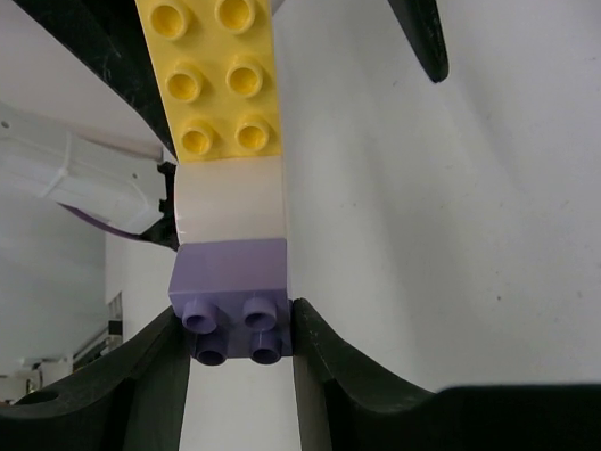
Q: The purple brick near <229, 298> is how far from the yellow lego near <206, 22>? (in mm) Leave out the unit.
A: 68
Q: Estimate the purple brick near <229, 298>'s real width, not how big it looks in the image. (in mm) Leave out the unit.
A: 31
